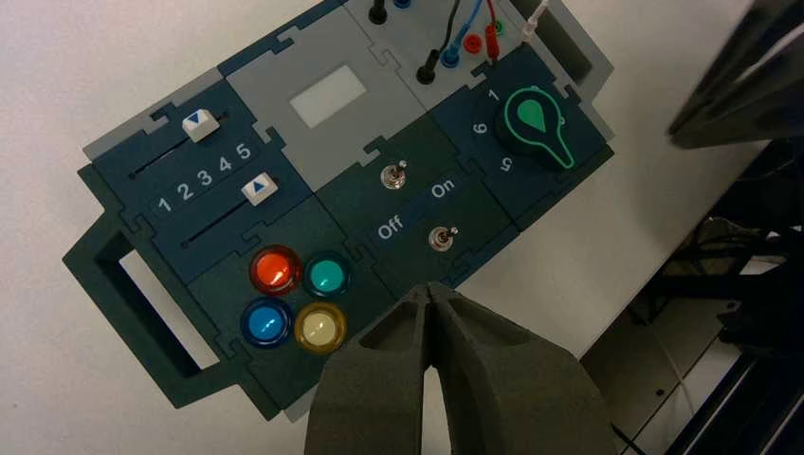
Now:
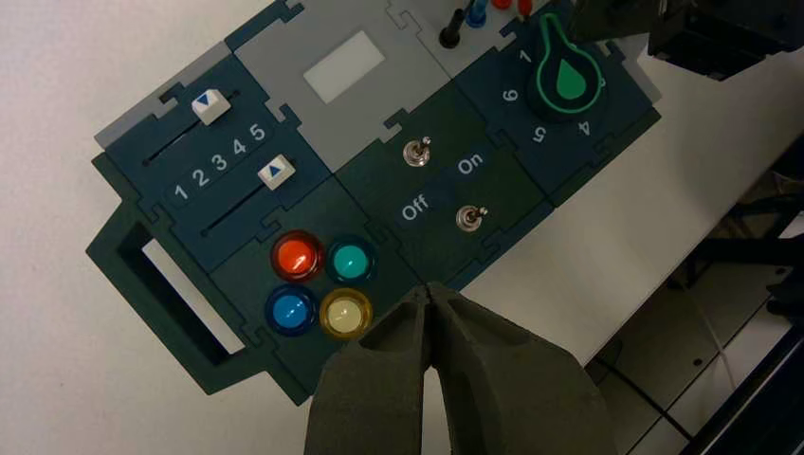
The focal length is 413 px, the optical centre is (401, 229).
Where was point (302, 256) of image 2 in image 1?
[280, 270]
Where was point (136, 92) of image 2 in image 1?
[124, 113]
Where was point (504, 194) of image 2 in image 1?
[474, 218]
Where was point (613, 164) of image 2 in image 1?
[576, 198]
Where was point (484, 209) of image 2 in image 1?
[454, 230]
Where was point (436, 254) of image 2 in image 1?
[409, 272]
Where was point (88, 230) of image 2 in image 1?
[62, 245]
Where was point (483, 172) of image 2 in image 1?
[454, 197]
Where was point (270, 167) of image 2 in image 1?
[254, 183]
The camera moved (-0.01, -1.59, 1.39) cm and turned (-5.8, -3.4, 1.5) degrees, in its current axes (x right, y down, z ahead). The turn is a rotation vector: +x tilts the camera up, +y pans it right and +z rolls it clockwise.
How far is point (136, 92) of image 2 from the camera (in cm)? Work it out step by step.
In image 1: (124, 113)
Lens distortion: small
Without the rotation = (124, 113) rotated by (5.8, 3.4, -1.5) degrees = (147, 79)
Shift in y = 79 - 92 = -13 px
Pixels from centre = 79 - 229 = -150 px
Depth = (focal length × move down - pixels from centre × move ahead) / shift = (413 × (-1.59) - (-150) × 1.39) / (-13) = (-656.67 - (-208.5)) / (-13) = -448.17 / (-13) = 34.5 cm
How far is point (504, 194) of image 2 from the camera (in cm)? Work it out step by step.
In image 1: (474, 218)
Lens distortion: small
Without the rotation = (474, 218) rotated by (5.8, 3.4, -1.5) degrees = (499, 173)
Shift in y = 173 - 194 = -21 px
Pixels from centre = 173 - 229 = -56 px
Depth = (focal length × move down - pixels from centre × move ahead) / shift = (413 × (-1.59) - (-56) × 1.39) / (-21) = (-656.67 - (-77.84)) / (-21) = -578.83 / (-21) = 27.6 cm
